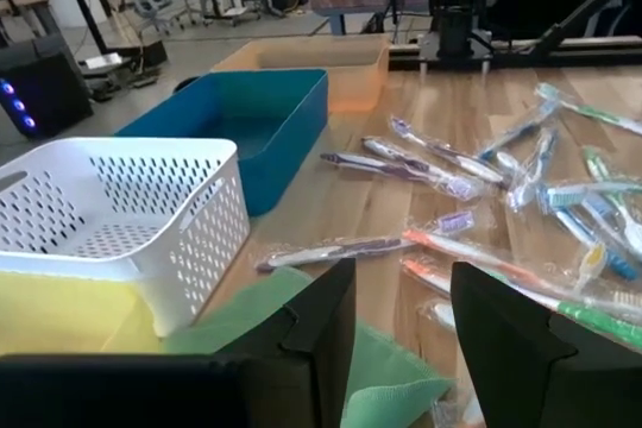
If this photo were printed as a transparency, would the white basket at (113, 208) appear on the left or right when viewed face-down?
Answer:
Right
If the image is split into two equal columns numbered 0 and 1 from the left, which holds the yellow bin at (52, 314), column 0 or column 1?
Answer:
Column 0
